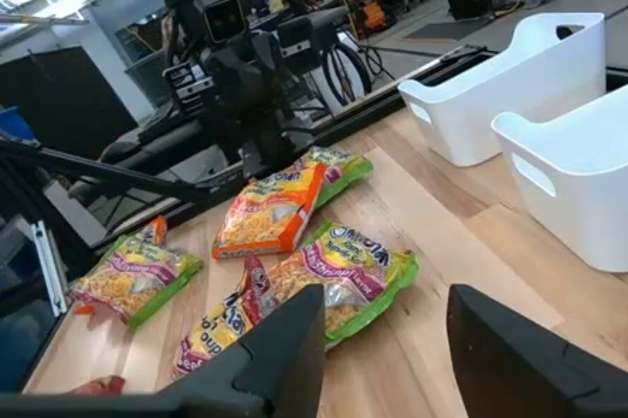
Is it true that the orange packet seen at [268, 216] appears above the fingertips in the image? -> Yes.
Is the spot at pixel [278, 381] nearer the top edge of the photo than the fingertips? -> No.
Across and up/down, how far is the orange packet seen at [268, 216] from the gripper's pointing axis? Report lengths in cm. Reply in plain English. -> It's 9.8 cm left and 12.1 cm down in the gripper's frame.
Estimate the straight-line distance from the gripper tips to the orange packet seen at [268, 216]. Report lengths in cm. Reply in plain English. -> It's 43.8 cm.
